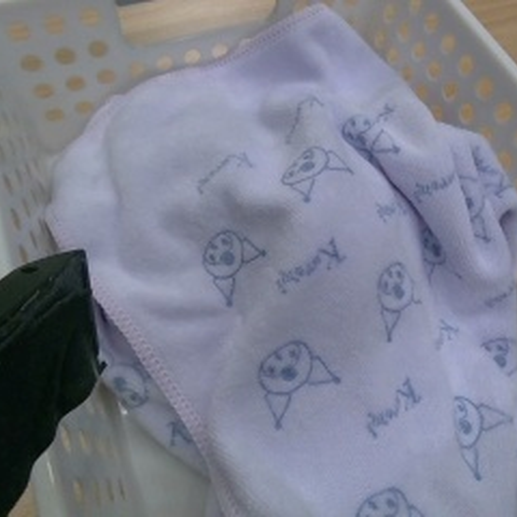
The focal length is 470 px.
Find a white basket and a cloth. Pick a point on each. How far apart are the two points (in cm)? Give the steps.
White basket: pixel (44, 57), depth ≈ 20.8 cm
Cloth: pixel (296, 220), depth ≈ 17.0 cm
Offset in the image plane ≈ 13.5 cm
Depth offset = 20.8 − 17.0 = 3.8 cm
Total distance = √(offset in the image plane² + depth offset²) = √(13.5² + 3.8²) = 14.0 cm
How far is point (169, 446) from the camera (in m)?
0.181
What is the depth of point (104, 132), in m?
0.222
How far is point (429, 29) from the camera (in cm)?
22.6
